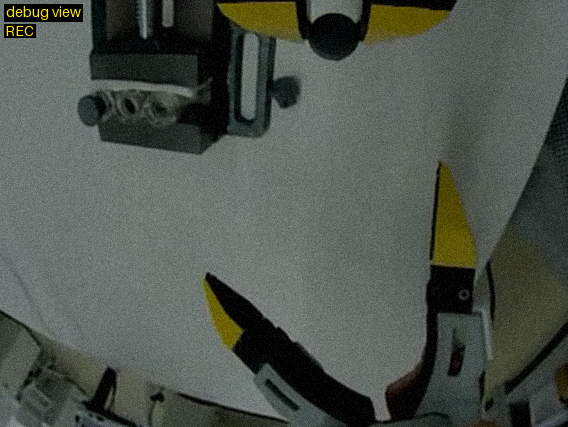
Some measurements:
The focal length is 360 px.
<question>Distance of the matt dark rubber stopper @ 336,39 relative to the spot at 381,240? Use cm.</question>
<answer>approx 18.2cm</answer>
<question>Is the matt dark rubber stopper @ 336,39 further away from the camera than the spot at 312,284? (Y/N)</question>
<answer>N.</answer>
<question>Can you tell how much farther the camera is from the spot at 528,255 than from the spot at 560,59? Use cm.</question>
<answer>98.7cm farther.</answer>
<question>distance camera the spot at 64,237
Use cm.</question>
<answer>Around 36.9cm.</answer>
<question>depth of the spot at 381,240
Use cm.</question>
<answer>Close to 26.7cm.</answer>
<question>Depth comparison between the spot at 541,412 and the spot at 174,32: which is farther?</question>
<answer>The spot at 541,412 is deeper.</answer>
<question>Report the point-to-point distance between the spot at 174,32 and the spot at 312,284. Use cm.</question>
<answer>Around 23.0cm, point to point.</answer>
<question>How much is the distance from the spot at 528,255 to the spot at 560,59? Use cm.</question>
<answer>It comes to 128.1cm.</answer>
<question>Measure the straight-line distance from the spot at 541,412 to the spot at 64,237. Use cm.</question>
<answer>About 202.9cm apart.</answer>
